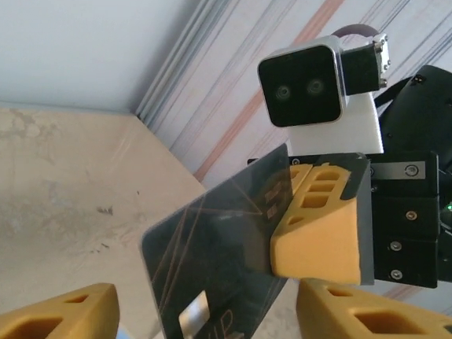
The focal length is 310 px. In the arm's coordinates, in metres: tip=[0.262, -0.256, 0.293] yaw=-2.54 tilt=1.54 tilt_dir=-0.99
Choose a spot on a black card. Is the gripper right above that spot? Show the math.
Black card: at (209, 248)
Spot straight below the gripper: (204, 293)
Offset right in the image ~ -0.008 m
Offset up in the image ~ 0.001 m
Image right, in the arm's axes = (cos(yaw), sin(yaw)) = (cos(-2.54), sin(-2.54)) = (-0.824, -0.566)
Image up, in the arm's axes = (-sin(yaw), cos(yaw)) = (0.566, -0.824)
Move = offset right * image right + offset up * image up = -0.008 * (-0.824, -0.566) + 0.001 * (0.566, -0.824) = (0.007, 0.004) m
New position = tip + move = (0.262, -0.256) + (0.007, 0.004) = (0.269, -0.252) m
Distance to move = sqrt(0.007**2 + 0.004**2) = 0.008 m
Lined up (within 0.02 m)? 0.008 < 0.02, so yes
